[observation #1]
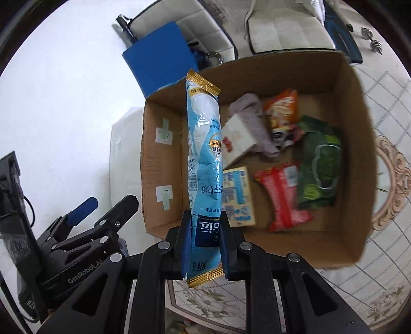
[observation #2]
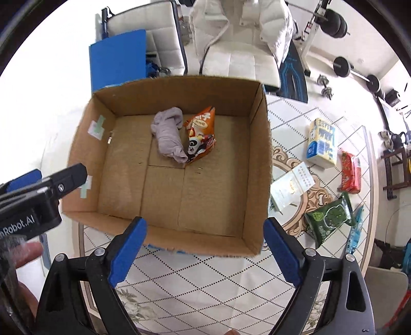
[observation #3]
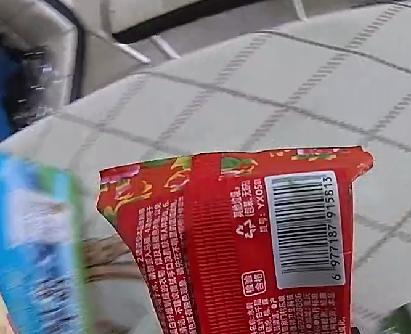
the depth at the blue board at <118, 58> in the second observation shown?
507 mm.

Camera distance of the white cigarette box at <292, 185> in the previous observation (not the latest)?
274 mm.

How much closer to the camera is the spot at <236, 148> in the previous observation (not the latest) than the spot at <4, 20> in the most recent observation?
465 mm.

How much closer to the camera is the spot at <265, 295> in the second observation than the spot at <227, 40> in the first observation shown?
303 mm.

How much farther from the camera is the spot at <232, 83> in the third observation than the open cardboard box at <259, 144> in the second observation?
64 mm.

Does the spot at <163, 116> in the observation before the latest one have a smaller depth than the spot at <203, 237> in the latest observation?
Nope.

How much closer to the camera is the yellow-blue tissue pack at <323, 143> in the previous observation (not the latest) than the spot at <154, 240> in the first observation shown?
164 mm.

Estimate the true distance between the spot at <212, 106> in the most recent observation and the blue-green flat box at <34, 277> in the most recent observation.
185 mm.

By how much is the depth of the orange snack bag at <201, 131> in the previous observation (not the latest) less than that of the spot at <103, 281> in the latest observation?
46 mm.

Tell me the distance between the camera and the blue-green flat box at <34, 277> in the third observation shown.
251 mm.

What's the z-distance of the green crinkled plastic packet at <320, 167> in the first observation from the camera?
166 mm.

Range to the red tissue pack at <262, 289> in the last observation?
87 mm.

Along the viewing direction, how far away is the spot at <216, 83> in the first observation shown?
218 mm.

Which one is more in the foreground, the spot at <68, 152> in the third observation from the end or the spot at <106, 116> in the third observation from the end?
The spot at <68, 152> in the third observation from the end.

